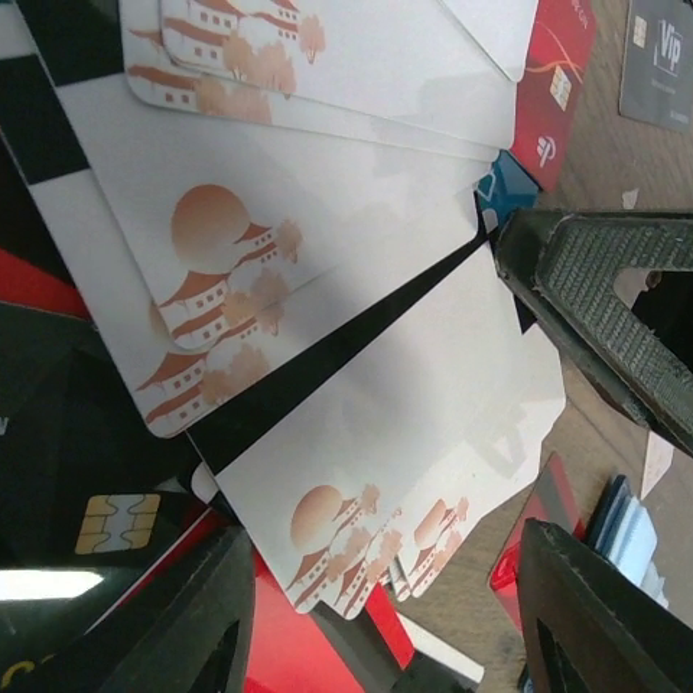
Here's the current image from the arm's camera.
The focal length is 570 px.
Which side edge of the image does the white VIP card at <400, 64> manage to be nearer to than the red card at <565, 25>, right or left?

Left

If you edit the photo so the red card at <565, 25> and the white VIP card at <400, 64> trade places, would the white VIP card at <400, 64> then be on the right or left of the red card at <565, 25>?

Right

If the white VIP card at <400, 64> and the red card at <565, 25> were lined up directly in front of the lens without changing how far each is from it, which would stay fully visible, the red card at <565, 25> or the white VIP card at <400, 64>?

The white VIP card

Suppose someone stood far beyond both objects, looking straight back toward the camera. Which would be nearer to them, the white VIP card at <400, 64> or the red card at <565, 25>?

The red card

